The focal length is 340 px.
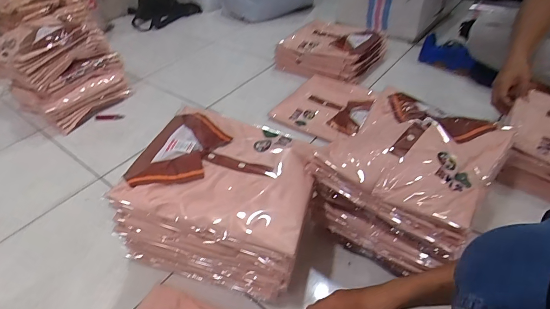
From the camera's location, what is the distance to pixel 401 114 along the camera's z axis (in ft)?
2.415

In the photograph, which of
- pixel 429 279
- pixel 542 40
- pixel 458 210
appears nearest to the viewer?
pixel 429 279

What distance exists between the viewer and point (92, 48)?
3.759 feet

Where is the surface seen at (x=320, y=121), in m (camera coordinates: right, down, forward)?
(0.139, -0.101, 1.036)

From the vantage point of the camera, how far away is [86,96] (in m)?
1.158

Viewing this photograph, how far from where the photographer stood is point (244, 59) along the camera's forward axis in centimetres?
160.7

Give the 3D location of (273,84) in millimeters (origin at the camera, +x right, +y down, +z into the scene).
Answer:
(-7, -275, 1312)

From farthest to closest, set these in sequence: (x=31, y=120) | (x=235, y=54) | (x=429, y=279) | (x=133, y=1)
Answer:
(x=133, y=1) → (x=235, y=54) → (x=31, y=120) → (x=429, y=279)

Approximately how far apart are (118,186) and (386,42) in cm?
120.3

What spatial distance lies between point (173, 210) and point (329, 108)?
66.4 cm

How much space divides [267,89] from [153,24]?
96.0 centimetres

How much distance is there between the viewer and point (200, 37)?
1549 millimetres

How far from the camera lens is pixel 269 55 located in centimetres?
159.0

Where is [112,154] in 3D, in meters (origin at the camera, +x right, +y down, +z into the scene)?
(-0.528, -0.001, 1.099)

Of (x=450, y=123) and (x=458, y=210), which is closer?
(x=458, y=210)

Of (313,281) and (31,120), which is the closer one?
(313,281)

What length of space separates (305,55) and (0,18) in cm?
144.5

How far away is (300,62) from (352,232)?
31.15 inches

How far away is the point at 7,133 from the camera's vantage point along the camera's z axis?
3.998 ft

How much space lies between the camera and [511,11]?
4.716 ft

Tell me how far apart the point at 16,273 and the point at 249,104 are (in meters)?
0.883

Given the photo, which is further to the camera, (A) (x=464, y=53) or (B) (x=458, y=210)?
(A) (x=464, y=53)

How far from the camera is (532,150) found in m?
0.765
